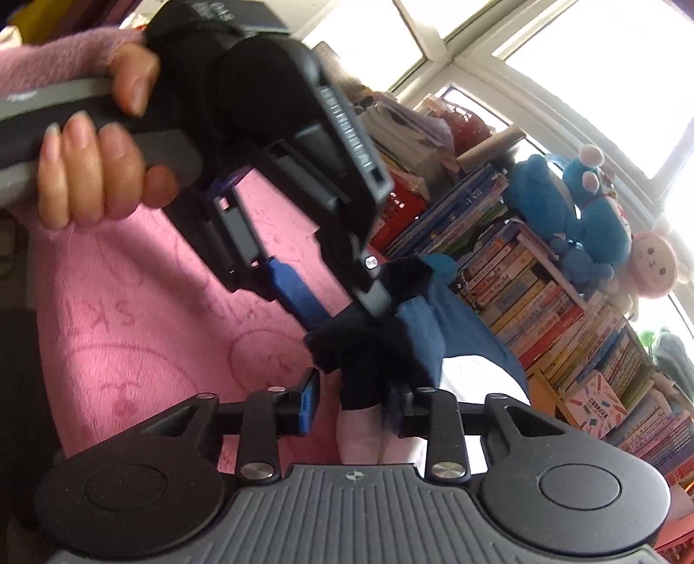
### hey which is further back, the spot at <433, 148> or the spot at <297, 401>
A: the spot at <297, 401>
B: the spot at <433, 148>
B

### Is the spot at <489, 301> out past 130 cm from the camera?
A: No
B: Yes
A

### How far into the scene is the spot at <598, 326>, counting from the camera?
A: 13.2 cm
B: 21.0 cm
C: 33.2 cm
D: 52.6 cm
D

### distance from camera to the spot at <305, 80>?
A: 4.9 cm
B: 9.3 cm
B

### Can you tell how far the spot at <253, 30> is from the camera?
A: 10.8 cm
B: 6.2 cm
C: 3.6 cm
D: 18.7 cm
A

### Can you tell how far the spot at <144, 401> is from the camera?
A: 6.0 cm
B: 3.3 cm
C: 1.8 cm
D: 11.0 cm
D

